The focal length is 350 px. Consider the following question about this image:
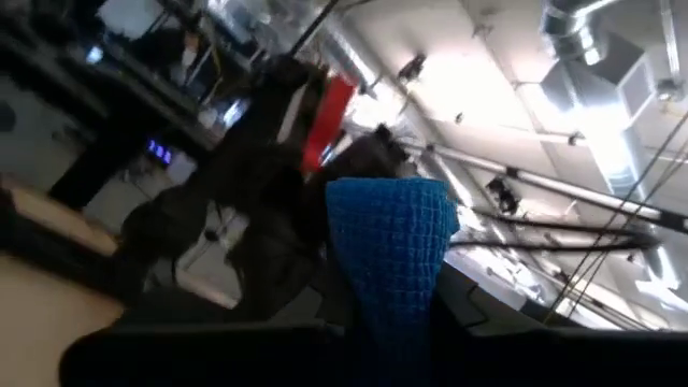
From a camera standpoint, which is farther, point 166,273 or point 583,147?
point 583,147

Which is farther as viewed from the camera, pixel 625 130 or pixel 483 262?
pixel 483 262

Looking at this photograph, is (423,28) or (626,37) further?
(423,28)

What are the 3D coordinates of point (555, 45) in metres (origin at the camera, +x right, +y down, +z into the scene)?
(1.436, -1.029, 2.392)

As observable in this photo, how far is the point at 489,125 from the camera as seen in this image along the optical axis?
4.290 meters

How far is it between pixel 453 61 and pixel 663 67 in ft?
6.219

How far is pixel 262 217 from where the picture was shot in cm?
23.6

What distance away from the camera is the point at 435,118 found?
5.002 meters

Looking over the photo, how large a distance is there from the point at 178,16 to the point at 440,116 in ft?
11.538

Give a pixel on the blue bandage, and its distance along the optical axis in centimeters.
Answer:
[392,253], 7.6 centimeters

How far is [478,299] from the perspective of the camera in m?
0.069

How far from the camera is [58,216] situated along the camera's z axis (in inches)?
21.29

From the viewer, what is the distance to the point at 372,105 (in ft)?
16.156

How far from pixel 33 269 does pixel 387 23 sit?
4.319 metres

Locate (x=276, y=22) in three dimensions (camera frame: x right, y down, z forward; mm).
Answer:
(-846, -2097, 4228)

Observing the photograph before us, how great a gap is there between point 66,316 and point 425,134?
199.11 inches

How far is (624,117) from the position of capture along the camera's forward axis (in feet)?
7.883

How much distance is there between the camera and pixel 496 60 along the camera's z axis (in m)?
3.402
